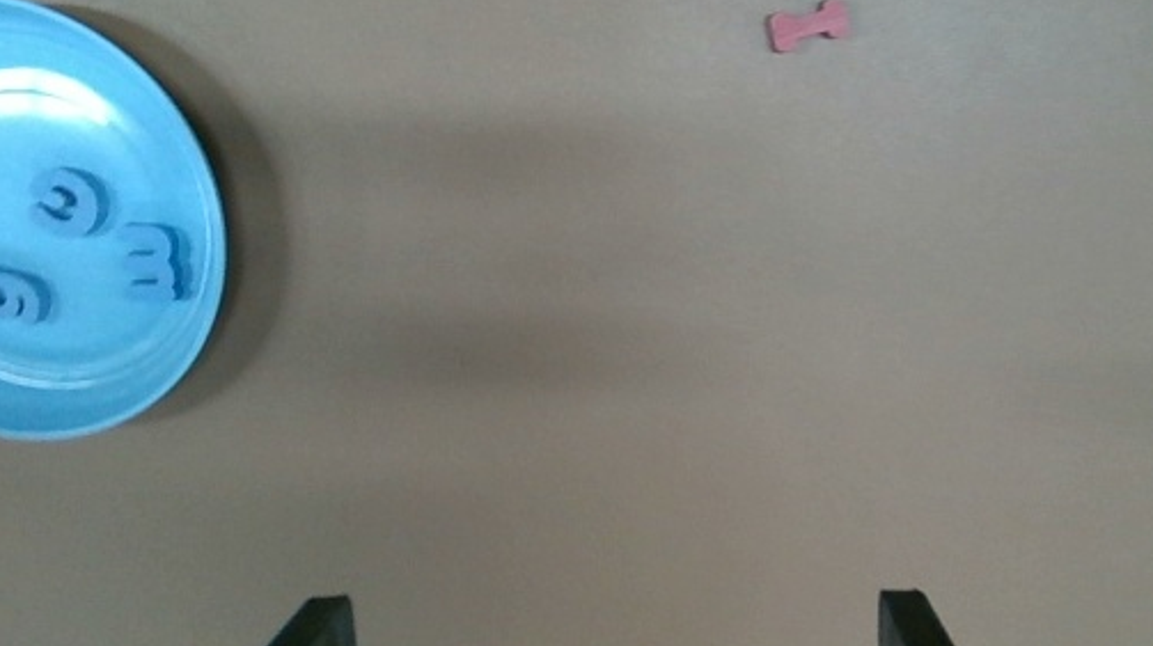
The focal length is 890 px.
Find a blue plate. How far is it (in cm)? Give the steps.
Pixel: (81, 200)
Endpoints: (83, 28), (83, 434)
Span in pixels = 434 - 28 = 406 px
Physical span ≈ 18.1 cm
Distance from the camera = focal length × physical span / span in pixels = 890 × 18.1 / 406 = 39.7 cm
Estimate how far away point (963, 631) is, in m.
0.45
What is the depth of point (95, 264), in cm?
39.4
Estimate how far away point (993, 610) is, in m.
0.44
